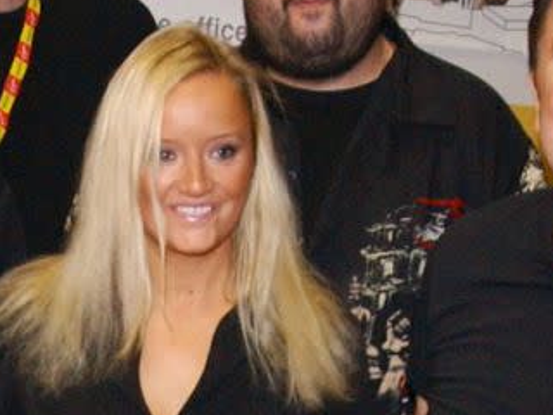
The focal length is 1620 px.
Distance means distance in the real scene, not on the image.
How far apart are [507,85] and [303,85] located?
1843mm

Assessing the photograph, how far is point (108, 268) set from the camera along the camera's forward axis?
10.1ft

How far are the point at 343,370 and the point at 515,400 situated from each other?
528 millimetres

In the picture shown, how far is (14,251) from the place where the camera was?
11.6ft

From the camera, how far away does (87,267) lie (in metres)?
3.08

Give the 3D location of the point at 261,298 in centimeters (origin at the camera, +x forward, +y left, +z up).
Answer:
(306, 3, -17)

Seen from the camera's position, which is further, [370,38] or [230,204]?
[370,38]

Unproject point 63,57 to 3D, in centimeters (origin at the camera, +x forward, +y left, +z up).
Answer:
(386, 51, 36)

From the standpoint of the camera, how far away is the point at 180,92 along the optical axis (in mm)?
3068

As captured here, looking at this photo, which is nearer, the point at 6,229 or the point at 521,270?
the point at 521,270

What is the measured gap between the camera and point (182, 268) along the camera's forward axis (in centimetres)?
311

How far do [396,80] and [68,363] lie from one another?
111 cm

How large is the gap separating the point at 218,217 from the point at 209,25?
1996mm

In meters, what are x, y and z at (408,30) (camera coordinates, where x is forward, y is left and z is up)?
(5.32, -0.42, 0.57)

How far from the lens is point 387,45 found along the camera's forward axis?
12.6ft

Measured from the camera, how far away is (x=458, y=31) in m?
5.38

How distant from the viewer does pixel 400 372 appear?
3466 mm

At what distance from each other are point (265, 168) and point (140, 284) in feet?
1.11

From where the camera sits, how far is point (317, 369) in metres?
2.99

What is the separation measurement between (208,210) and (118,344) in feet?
1.00

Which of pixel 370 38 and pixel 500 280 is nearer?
pixel 500 280
